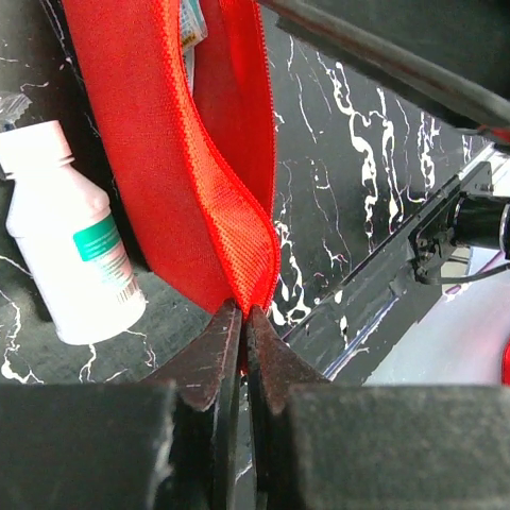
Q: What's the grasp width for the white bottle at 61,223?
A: Probably around 0.041 m.
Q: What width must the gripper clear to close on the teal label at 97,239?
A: Somewhere near 0.014 m.
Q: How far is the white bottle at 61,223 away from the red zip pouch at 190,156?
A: I get 0.082 m.
